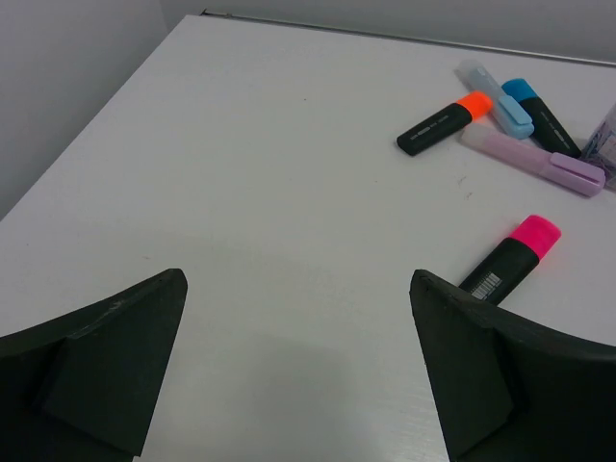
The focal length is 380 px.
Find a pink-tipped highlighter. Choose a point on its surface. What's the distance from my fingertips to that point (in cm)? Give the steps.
Where the fingertips would meet: at (295, 277), depth ≈ 14.9 cm
Pink-tipped highlighter: at (521, 250), depth ≈ 25.3 cm
Forward = object depth - fingertip depth = 25.3 - 14.9 = 10.4 cm
Right of the fingertips ≈ 14.9 cm
Down from the fingertips ≈ -0.6 cm
Distance = sqrt(forward^2 + right^2 + down^2) = sqrt(10.4^2 + 14.9^2 + (-0.6)^2) = 18.2 cm
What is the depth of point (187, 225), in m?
0.285
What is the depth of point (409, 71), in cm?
41.2
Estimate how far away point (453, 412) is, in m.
0.107
